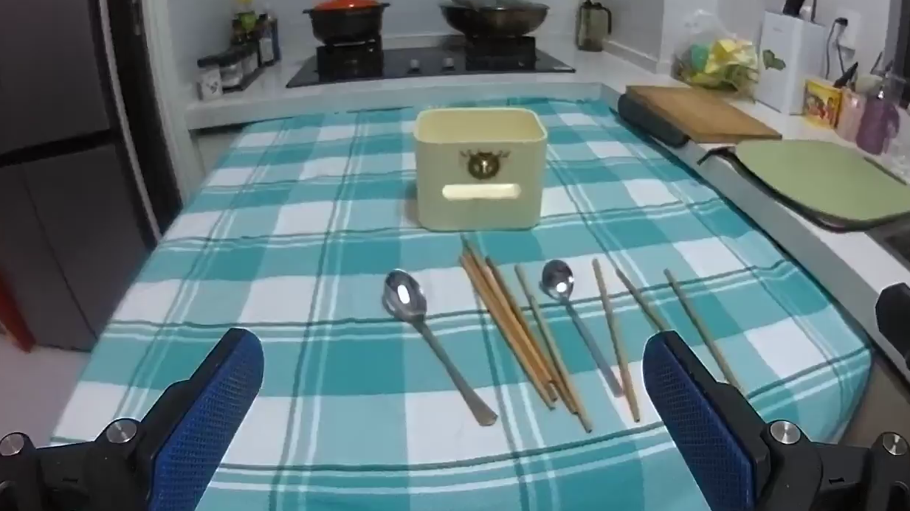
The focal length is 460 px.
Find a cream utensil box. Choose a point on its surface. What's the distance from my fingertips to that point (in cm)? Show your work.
Where the fingertips would meet: at (449, 322), depth ≈ 13.1 cm
Cream utensil box: at (480, 160), depth ≈ 53.5 cm
Forward = object depth - fingertip depth = 53.5 - 13.1 = 40.4 cm
Right of the fingertips ≈ 3.6 cm
Down from the fingertips ≈ -8.7 cm
Total distance = √(forward² + right² + down²) = √(40.4² + 3.6² + (-8.7)²) = 41.5 cm
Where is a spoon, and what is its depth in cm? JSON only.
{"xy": [402, 293], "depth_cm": 44.7}
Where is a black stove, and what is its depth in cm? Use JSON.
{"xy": [353, 60], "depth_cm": 120.4}
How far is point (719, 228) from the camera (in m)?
0.564
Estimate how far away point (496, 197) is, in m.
0.561
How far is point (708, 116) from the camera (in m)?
0.758
